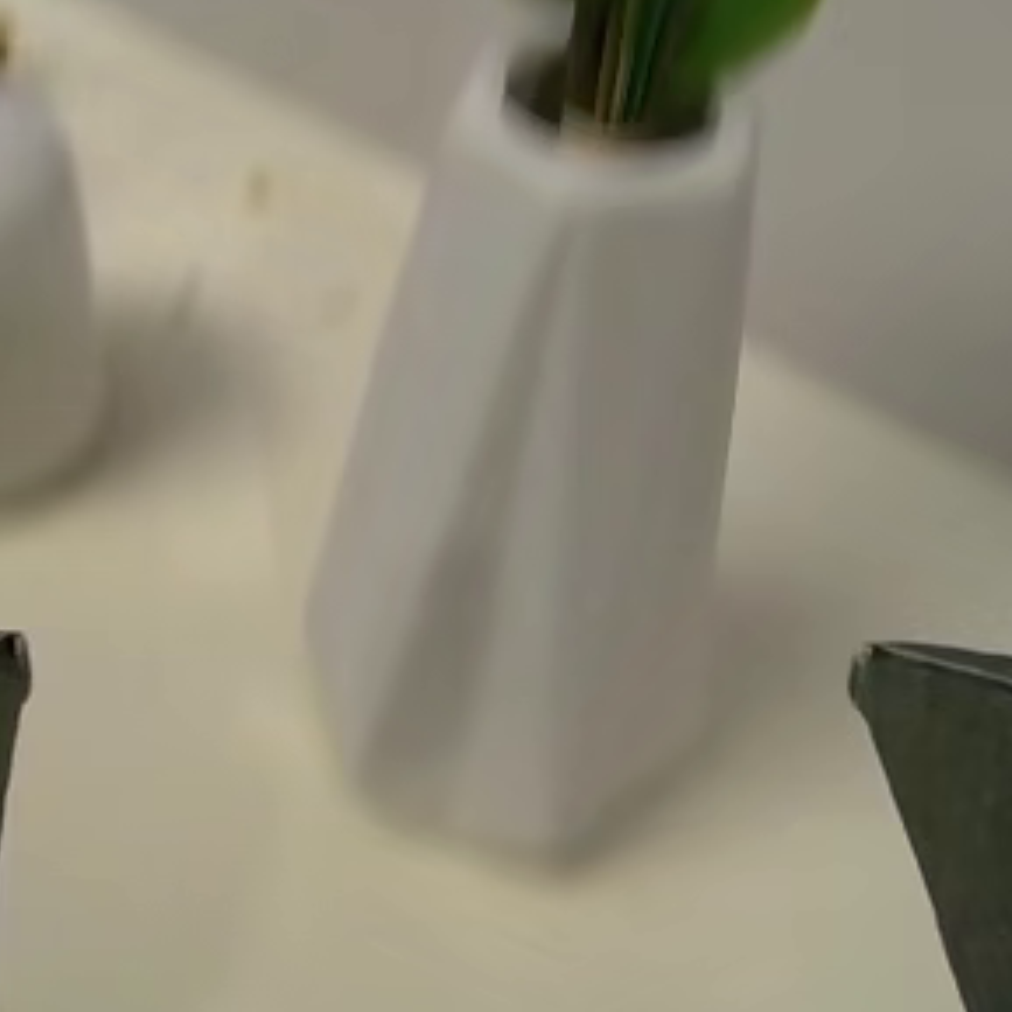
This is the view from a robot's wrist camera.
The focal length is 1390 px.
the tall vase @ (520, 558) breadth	6.2 cm
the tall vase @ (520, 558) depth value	22.0 cm
